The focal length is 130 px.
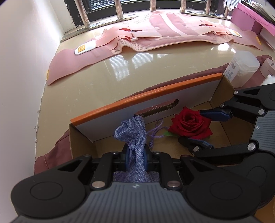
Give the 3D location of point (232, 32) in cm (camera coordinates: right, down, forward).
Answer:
(38.3, -33.1, 32.2)

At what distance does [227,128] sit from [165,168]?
0.549ft

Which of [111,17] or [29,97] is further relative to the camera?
[111,17]

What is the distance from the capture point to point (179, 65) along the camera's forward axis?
26.2 centimetres

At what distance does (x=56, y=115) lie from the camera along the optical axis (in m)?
0.244

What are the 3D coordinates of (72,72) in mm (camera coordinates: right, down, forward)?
(-166, -111, 290)

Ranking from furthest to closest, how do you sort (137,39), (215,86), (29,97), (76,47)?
(76,47) > (137,39) > (29,97) > (215,86)

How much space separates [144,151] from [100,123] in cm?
6.8

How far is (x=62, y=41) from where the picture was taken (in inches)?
15.65

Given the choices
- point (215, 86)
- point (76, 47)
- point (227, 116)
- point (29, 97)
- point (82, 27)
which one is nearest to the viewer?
point (227, 116)

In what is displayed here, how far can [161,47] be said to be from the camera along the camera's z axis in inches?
11.56

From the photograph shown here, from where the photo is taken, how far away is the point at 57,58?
1.053 feet

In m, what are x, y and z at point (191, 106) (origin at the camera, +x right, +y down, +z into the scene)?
(0.090, -0.016, 0.201)

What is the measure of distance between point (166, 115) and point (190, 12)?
53.2 centimetres

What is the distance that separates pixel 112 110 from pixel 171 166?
9.3 centimetres

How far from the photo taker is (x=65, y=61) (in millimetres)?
310

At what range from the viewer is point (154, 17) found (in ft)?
1.162

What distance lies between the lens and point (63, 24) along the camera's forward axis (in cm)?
39.7

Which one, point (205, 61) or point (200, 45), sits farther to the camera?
point (200, 45)

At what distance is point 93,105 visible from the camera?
242 mm

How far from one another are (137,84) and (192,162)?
0.647 ft

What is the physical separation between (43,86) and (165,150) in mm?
349

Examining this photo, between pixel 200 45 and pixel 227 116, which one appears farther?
pixel 200 45
